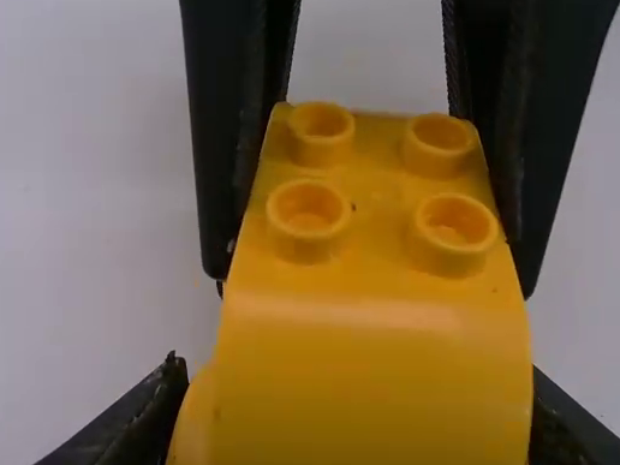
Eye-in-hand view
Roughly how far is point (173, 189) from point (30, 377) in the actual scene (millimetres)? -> Roughly 63 mm.
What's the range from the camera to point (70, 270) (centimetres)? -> Roughly 12.9 cm.
